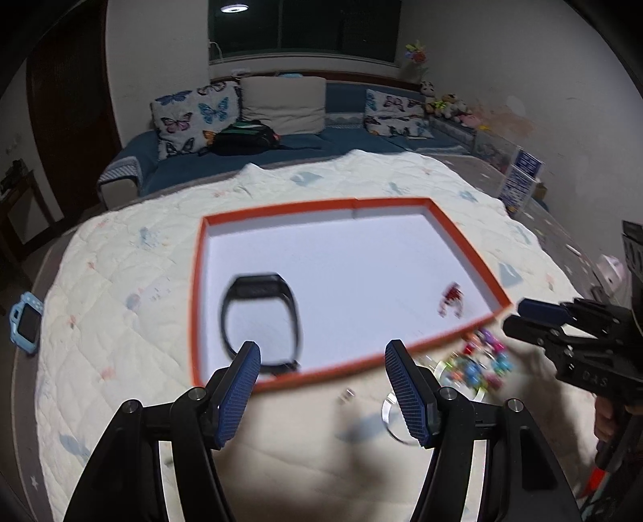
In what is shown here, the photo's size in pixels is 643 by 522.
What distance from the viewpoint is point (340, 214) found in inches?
11.75

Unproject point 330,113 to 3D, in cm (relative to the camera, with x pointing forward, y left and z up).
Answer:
(161.2, -6.3, 129.0)

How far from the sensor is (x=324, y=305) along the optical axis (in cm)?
22.3

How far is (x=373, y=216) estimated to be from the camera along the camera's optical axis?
1.023 ft

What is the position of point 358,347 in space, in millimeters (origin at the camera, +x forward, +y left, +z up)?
(200, -30, -57)

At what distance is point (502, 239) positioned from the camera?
0.310m

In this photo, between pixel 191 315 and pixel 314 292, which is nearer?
pixel 191 315

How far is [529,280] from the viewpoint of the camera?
10.16 inches

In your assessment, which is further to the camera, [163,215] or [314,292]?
[163,215]

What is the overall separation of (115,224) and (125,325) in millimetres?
219

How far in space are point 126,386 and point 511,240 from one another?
52.6 centimetres

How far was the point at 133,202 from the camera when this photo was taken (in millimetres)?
351

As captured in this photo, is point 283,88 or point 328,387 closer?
point 328,387

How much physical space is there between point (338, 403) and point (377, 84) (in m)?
2.405

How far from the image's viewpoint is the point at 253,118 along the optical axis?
1378mm

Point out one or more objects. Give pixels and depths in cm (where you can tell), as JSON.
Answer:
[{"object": "red cord bracelet", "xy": [452, 299]}, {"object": "black wristband", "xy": [259, 317], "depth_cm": 20.9}, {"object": "orange-rimmed white tray", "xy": [277, 209], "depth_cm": 27.2}]

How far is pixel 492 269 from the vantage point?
0.270 meters

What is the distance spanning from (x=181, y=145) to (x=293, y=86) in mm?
862
